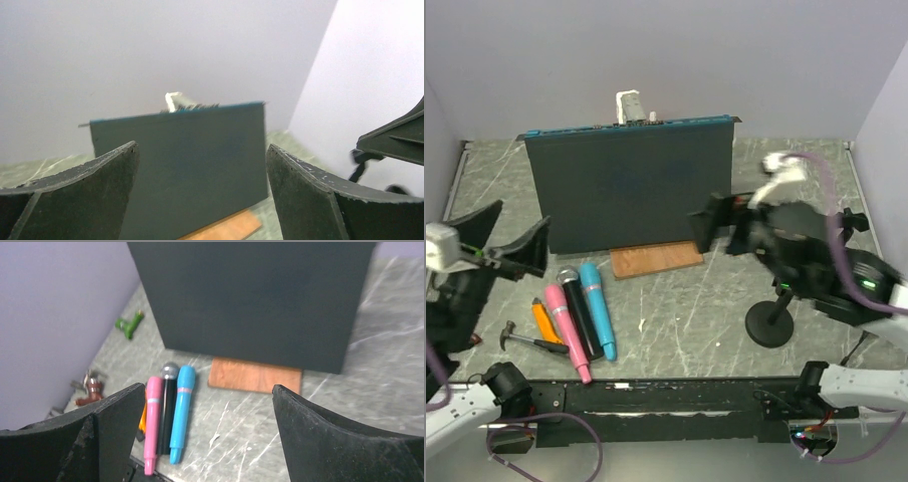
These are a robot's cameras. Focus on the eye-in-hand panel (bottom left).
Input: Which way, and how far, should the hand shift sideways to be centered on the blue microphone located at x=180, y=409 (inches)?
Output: Close to 3in left.
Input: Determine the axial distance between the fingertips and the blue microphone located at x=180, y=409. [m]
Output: The blue microphone located at x=180, y=409: 0.17m.
